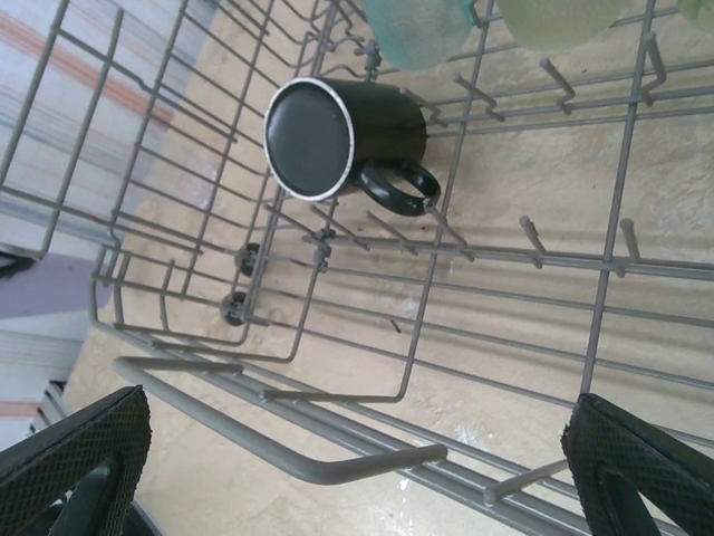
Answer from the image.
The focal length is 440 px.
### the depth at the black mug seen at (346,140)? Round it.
~27 cm

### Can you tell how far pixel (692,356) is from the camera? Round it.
~24 cm

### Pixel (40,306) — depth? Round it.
~53 cm

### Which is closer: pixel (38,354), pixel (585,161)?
pixel (585,161)

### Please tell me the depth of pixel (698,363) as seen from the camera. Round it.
~23 cm

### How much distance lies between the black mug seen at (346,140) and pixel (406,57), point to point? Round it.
~11 cm

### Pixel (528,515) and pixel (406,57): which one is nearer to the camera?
pixel (528,515)

